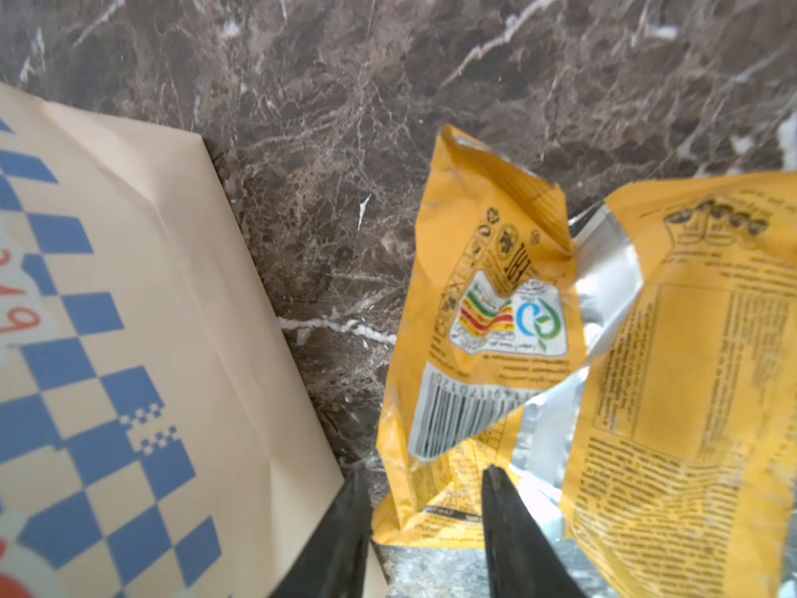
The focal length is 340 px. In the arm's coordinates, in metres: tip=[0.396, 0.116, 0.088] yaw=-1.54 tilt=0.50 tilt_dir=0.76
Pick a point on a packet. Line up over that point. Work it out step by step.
Packet: pixel (602, 362)
Going straight down, the gripper lands at: (479, 392)
Offset right in the image ≈ 0.047 m
Offset up in the image ≈ 0.031 m
Image right, in the arm's axes = (cos(yaw), sin(yaw)) = (cos(-1.54), sin(-1.54)) = (0.031, -1.000)
Image up, in the arm's axes = (-sin(yaw), cos(yaw)) = (1.000, 0.031)
Move = offset right * image right + offset up * image up = 0.047 * (0.031, -1.000) + 0.031 * (1.000, 0.031) = (0.032, -0.046) m
Target = tip + move = (0.396, 0.116) + (0.032, -0.046) = (0.428, 0.070) m
Distance to move = sqrt(0.032^2 + (-0.046)^2) = 0.056 m
Lined up to begin with (within 0.02 m)? 0.056 >= 0.02, so no
